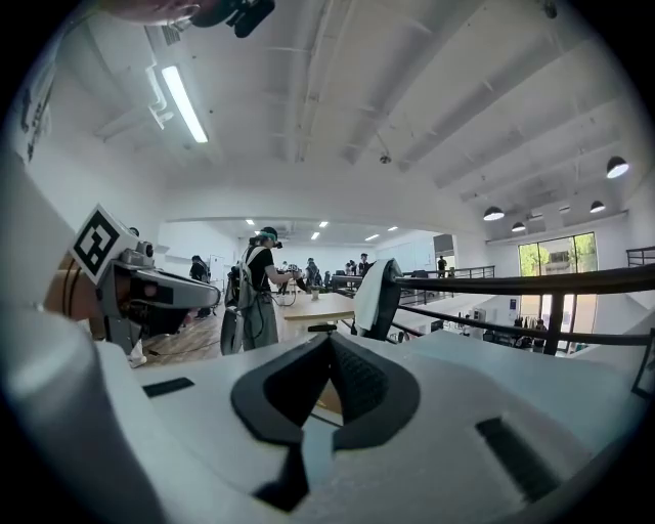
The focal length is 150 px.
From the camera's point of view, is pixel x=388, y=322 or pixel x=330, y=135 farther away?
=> Pixel x=330, y=135 is further away.
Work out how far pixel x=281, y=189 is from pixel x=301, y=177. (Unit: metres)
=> Roughly 0.50m in a straight line.
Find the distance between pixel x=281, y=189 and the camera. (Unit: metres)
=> 2.91m.
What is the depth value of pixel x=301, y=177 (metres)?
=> Estimated at 3.03m.
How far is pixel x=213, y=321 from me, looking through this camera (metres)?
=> Somewhere near 2.84m.
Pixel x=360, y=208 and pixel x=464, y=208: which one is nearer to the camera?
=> Going with pixel x=360, y=208.
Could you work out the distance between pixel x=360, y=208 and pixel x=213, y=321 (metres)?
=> I'd say 4.24m.
